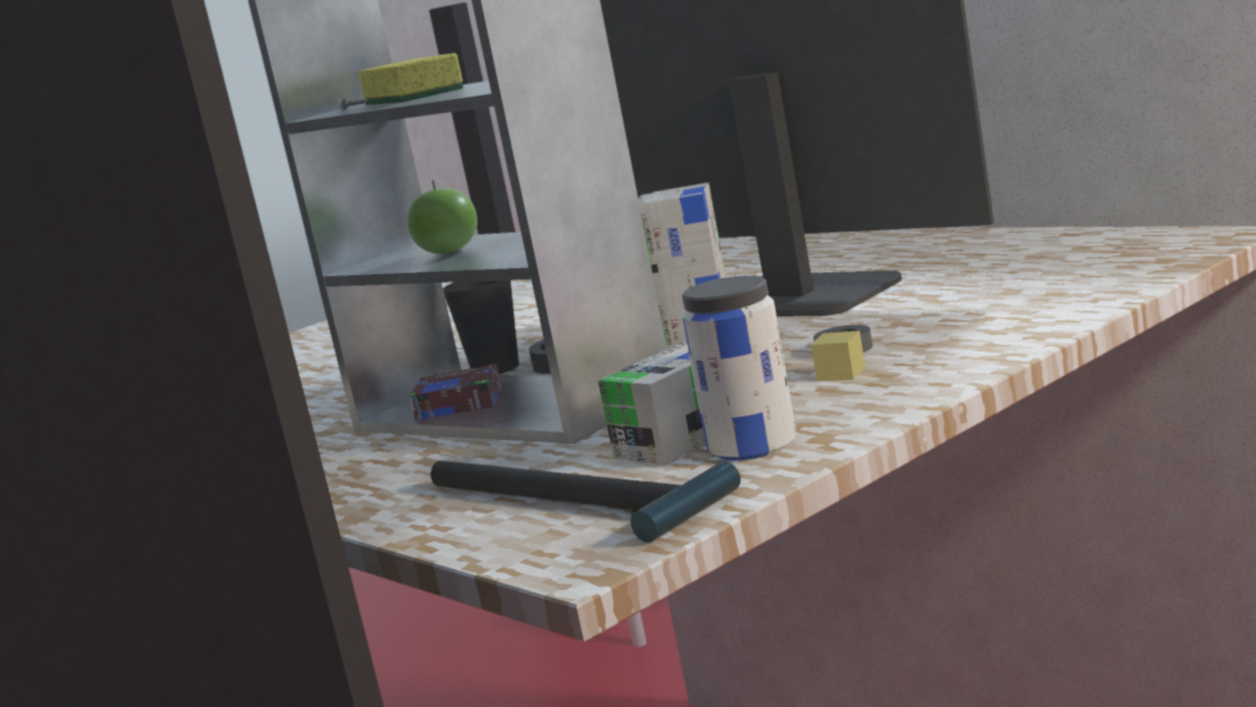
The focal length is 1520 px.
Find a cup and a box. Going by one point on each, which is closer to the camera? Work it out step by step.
Cup: pixel (485, 322), depth ~ 179.1 cm
Box: pixel (653, 408), depth ~ 135.5 cm
Depths: 135.5 < 179.1
Closer to the camera: box
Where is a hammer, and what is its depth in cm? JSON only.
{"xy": [600, 491], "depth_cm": 127.4}
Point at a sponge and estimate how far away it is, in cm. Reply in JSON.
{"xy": [410, 80], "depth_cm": 155.1}
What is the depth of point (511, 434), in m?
1.533
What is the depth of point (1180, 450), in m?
1.968
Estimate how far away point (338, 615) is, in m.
0.957
